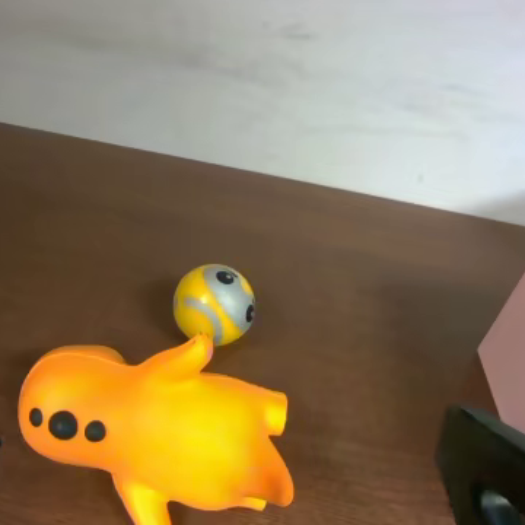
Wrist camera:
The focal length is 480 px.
Discarding the one that sits higher in the picture, which of the ball or the orange toy animal is kept?

the orange toy animal

Which way must the camera pan, right or left, for the orange toy animal to leave the frame without ever passing the middle?

right

If a horizontal line swept down the image from its top edge, which would it touch first, the ball or the orange toy animal?

the ball

With columns numbered from the right edge, is the column shift that would bring the orange toy animal to the centre positive or negative?

negative

